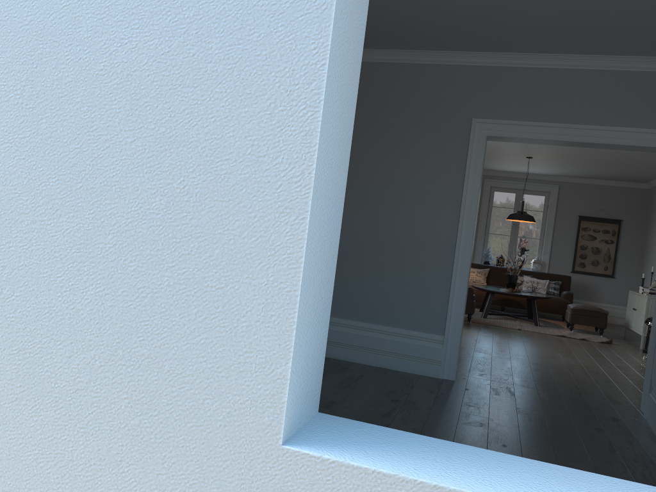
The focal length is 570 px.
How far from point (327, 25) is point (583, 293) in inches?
452

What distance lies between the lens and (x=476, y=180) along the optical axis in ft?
15.6

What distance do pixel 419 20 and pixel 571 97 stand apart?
1.42m

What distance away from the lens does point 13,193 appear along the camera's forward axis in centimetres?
110

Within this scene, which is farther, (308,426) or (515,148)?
(515,148)

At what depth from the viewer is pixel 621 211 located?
1098 centimetres

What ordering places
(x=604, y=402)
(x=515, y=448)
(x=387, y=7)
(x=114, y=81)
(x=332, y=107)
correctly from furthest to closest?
(x=604, y=402), (x=387, y=7), (x=515, y=448), (x=114, y=81), (x=332, y=107)

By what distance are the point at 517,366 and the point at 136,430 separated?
5255 millimetres

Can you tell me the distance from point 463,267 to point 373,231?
835 millimetres

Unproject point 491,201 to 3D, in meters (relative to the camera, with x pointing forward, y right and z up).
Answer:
(11.71, 3.36, 0.84)

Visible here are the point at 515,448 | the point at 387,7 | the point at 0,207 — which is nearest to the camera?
the point at 0,207

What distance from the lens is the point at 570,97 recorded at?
180 inches

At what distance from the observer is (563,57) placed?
14.9 feet

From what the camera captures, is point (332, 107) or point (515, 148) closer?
point (332, 107)

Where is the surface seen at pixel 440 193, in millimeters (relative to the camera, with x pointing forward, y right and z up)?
(4845, 959, 419)

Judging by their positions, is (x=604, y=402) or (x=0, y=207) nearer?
(x=0, y=207)

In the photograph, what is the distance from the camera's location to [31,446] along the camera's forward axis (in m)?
1.08

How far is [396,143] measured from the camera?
4.96 meters

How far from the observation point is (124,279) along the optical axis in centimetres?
103

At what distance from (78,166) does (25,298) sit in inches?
10.9

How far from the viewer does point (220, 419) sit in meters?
0.97

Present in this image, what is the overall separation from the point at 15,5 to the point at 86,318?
24.6 inches

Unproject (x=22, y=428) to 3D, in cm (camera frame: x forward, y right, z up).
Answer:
(109, -58, -36)
